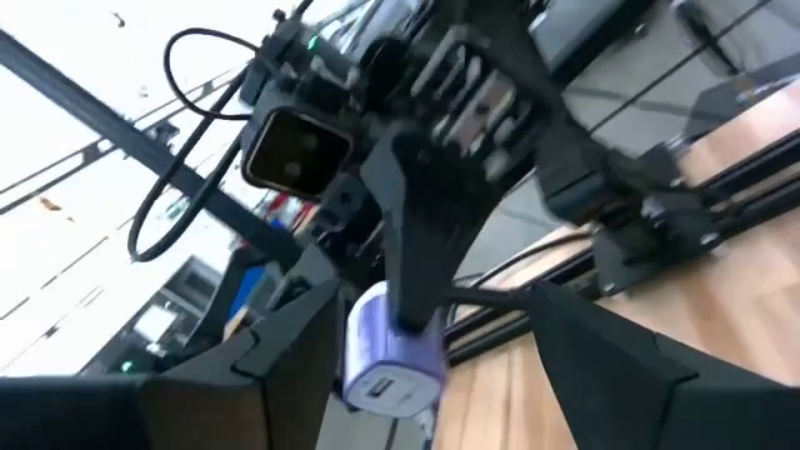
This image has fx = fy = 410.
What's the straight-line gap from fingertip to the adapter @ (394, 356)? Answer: 25 mm
